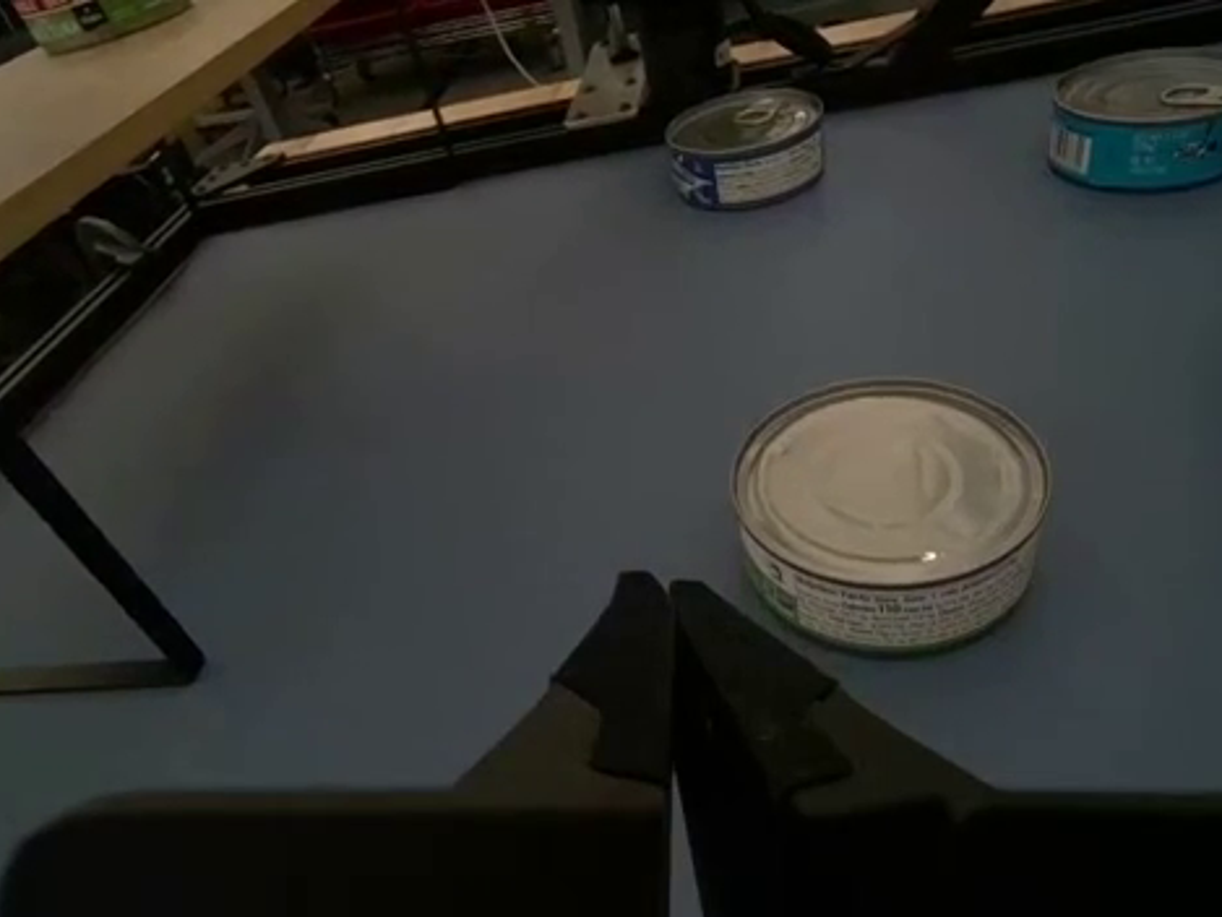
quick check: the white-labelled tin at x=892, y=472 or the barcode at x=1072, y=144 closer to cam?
The white-labelled tin.

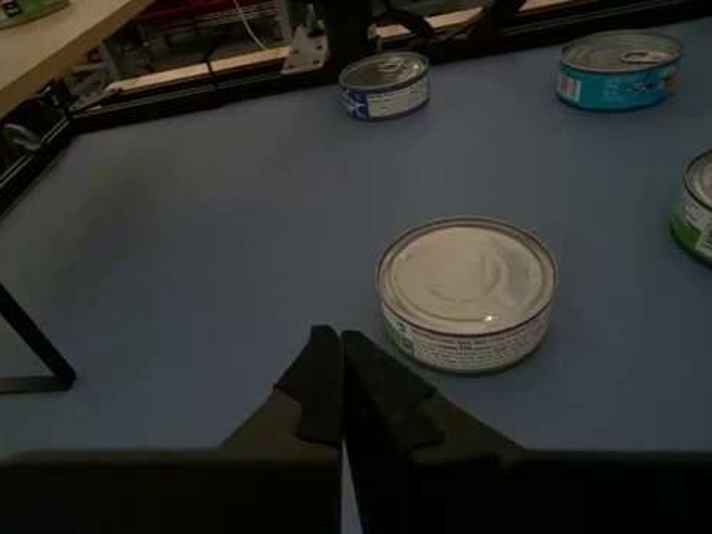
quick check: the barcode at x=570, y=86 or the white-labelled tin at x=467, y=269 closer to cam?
The white-labelled tin.

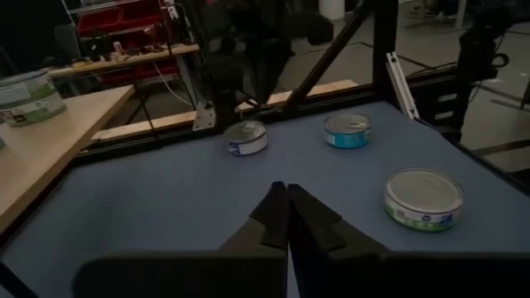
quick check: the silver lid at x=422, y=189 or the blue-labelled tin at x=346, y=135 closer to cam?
The silver lid.

